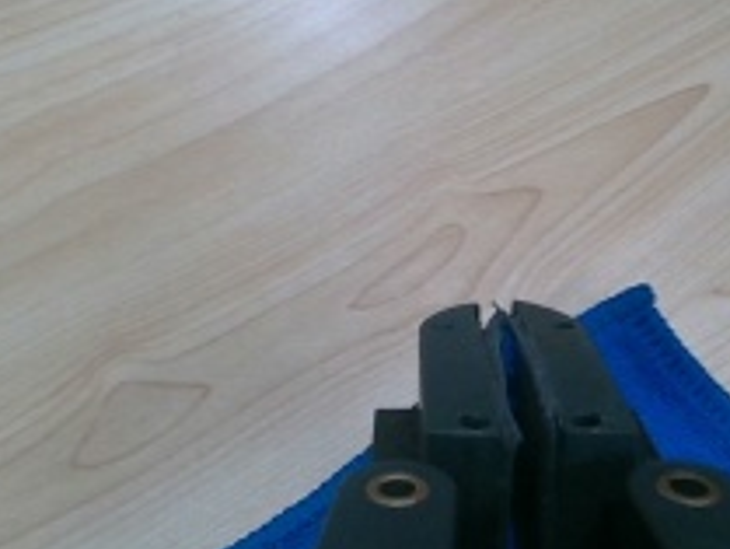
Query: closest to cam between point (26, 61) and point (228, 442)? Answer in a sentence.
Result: The nearer one is point (228, 442).
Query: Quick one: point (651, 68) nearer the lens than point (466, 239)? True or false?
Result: false
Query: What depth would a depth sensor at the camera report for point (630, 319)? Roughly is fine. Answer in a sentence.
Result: It's 7 inches away.
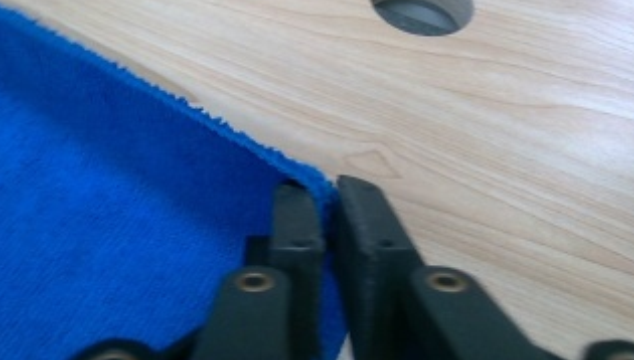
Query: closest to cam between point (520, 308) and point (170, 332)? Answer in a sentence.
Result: The nearer one is point (170, 332).
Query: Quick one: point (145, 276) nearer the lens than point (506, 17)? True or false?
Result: true
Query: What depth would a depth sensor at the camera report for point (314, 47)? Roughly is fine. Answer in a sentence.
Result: It's 8 inches away.
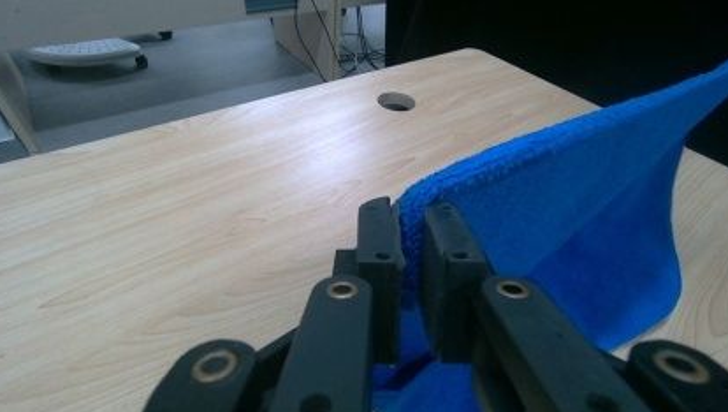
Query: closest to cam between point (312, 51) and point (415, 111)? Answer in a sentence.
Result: The nearer one is point (415, 111).
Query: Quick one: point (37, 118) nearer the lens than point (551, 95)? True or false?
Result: false
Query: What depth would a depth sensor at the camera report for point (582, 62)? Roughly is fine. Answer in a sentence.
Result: It's 43 inches away.
